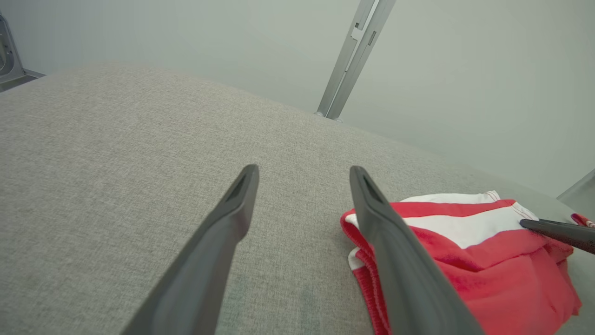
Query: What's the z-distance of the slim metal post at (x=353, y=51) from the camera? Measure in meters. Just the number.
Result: 0.604
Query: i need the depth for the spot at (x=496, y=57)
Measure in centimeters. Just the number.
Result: 57.4
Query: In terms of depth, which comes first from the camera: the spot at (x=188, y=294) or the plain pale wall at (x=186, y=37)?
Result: spot at (x=188, y=294)
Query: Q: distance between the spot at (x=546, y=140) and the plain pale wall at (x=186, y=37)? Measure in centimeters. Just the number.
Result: 115.7
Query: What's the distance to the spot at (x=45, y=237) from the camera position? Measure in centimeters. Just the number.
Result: 13.9
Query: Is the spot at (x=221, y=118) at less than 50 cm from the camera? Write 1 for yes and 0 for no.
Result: 1
